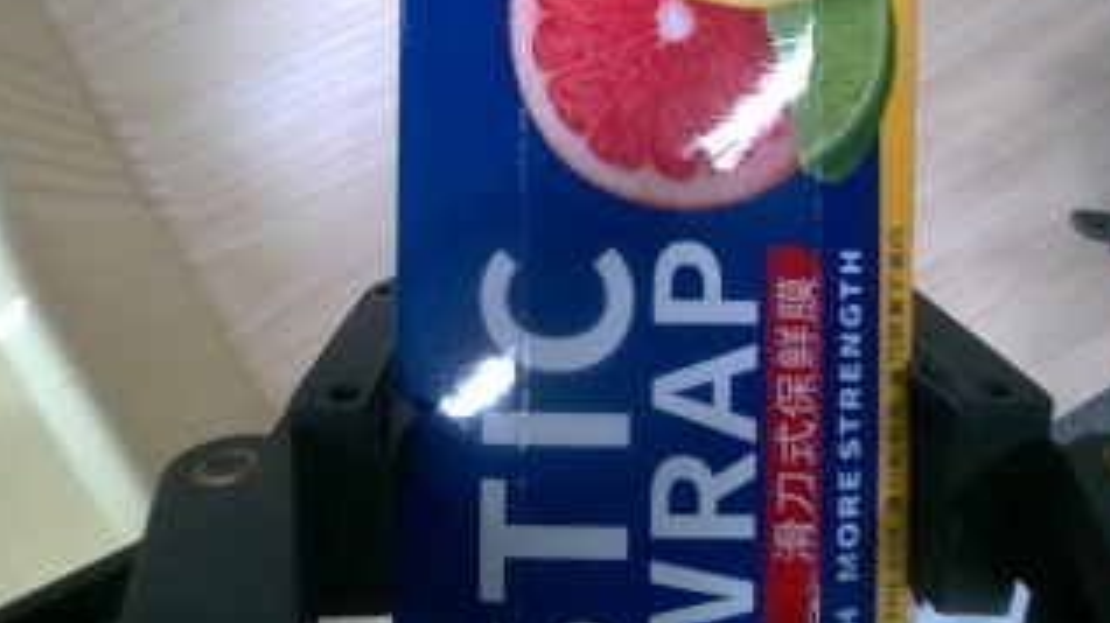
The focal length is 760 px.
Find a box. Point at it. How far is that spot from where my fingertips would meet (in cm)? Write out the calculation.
Where the fingertips would meet: pixel (621, 327), depth ~ 11.4 cm
Box: pixel (656, 187), depth ~ 7.9 cm
Forward = object depth - fingertip depth = 7.9 - 11.4 = -3.5 cm
Right of the fingertips ~ 0.1 cm
Down from the fingertips ~ -1.7 cm
Total distance = sqrt(forward**2 + right**2 + down**2) = sqrt((-3.5)**2 + 0.1**2 + (-1.7)**2) = 3.9 cm
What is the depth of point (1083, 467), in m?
0.07
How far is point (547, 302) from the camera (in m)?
0.08
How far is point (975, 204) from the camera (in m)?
0.37
